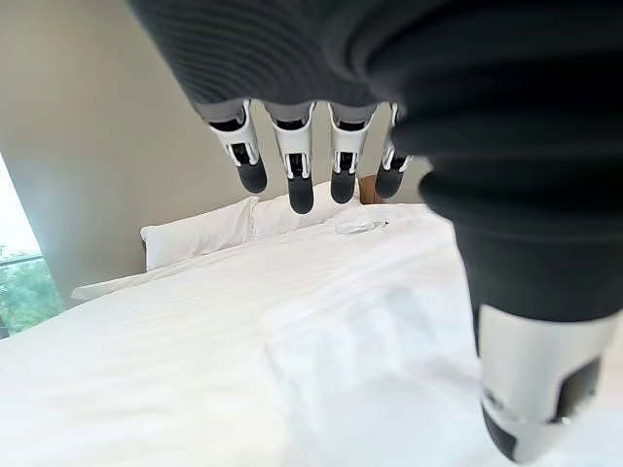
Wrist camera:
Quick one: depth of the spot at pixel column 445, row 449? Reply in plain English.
From where the picture was taken, the spot at pixel column 445, row 449 is about 12.9 centimetres away.
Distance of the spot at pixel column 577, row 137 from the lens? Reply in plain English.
The estimated depth of the spot at pixel column 577, row 137 from the camera is 4.1 centimetres.
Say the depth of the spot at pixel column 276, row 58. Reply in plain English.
The range from the camera to the spot at pixel column 276, row 58 is 6.1 centimetres.
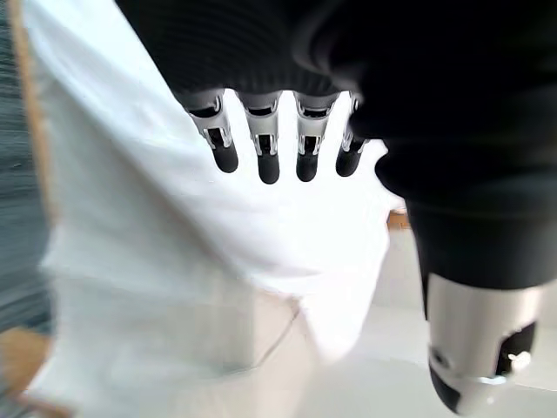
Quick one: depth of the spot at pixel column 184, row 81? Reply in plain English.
From where the picture was taken, the spot at pixel column 184, row 81 is about 7.9 centimetres away.
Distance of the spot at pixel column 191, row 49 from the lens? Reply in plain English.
The estimated depth of the spot at pixel column 191, row 49 from the camera is 6.8 centimetres.
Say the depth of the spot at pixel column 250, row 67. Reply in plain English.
The range from the camera to the spot at pixel column 250, row 67 is 6.9 centimetres.
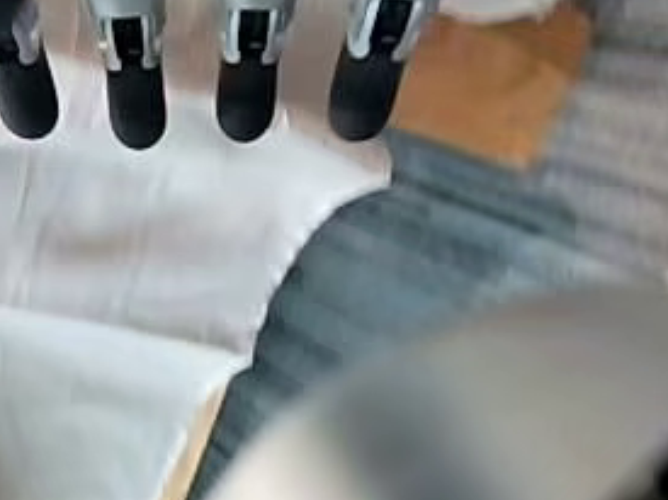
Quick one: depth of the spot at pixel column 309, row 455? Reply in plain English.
From where the picture was taken, the spot at pixel column 309, row 455 is about 11.0 centimetres away.
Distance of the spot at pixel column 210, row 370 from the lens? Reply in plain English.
The estimated depth of the spot at pixel column 210, row 370 from the camera is 60.8 centimetres.
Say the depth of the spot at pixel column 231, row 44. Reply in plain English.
The range from the camera to the spot at pixel column 231, row 44 is 16.3 centimetres.
